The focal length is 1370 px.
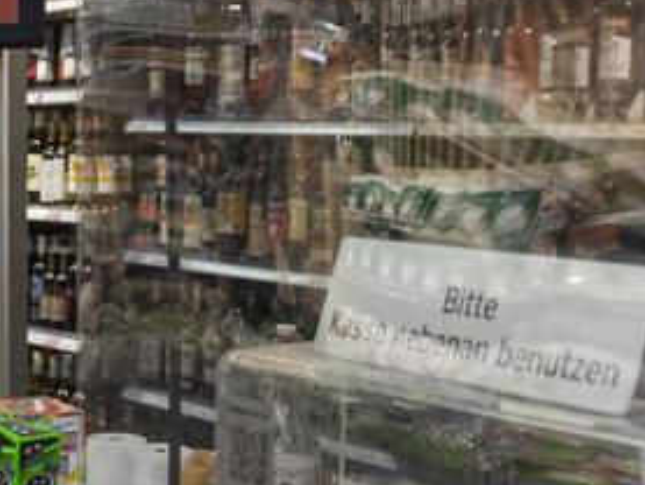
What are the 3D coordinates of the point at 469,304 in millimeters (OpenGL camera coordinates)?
(126, -53, -1187)

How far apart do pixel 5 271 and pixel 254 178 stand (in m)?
3.62

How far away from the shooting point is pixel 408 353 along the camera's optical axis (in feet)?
3.99

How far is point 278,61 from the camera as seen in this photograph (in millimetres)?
1485

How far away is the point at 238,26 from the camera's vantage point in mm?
1517

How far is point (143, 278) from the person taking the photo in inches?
61.7

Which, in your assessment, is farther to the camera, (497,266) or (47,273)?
(47,273)

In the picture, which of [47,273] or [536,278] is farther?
[47,273]

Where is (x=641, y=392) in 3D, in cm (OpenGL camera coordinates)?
(24, -12, -107)

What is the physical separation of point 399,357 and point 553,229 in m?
0.18

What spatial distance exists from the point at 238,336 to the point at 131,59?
1.20 ft

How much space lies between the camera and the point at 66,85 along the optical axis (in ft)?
17.9

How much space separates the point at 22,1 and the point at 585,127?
4.13ft

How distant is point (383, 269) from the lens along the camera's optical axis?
127 centimetres

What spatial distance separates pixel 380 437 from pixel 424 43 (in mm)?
403

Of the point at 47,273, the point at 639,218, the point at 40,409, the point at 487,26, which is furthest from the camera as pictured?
the point at 47,273

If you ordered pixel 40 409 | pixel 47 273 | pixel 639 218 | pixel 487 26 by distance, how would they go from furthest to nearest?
pixel 47 273 → pixel 40 409 → pixel 487 26 → pixel 639 218

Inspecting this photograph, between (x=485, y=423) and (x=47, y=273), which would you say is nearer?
(x=485, y=423)

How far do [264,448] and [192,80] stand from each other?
1.39ft

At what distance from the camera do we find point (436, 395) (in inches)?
47.0

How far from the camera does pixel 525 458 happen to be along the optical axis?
1.15m

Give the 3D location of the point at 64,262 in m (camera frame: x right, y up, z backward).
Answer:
(-1.09, -0.08, -5.73)

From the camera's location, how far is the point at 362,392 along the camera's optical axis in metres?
1.26
